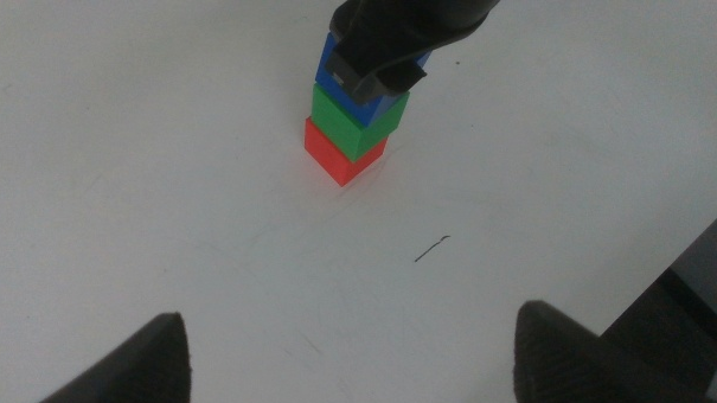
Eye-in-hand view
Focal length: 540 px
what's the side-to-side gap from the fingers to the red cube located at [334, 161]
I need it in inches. Centering the tool tip on the red cube located at [334, 161] calls for a sideways translation of 0.2 in left.
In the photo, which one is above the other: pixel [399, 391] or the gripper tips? The gripper tips appear above pixel [399, 391] in the photo.
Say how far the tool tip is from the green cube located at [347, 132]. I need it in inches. Measured at the fingertips, my distance to the green cube located at [347, 132] is 10.4 in.
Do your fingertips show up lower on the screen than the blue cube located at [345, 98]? Yes.
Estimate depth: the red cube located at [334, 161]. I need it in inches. The camera sees the red cube located at [334, 161] at a depth of 16.7 in.
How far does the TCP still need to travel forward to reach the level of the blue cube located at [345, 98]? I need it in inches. Along the tool axis, the blue cube located at [345, 98] sits beyond the tool tip by 9.8 in.
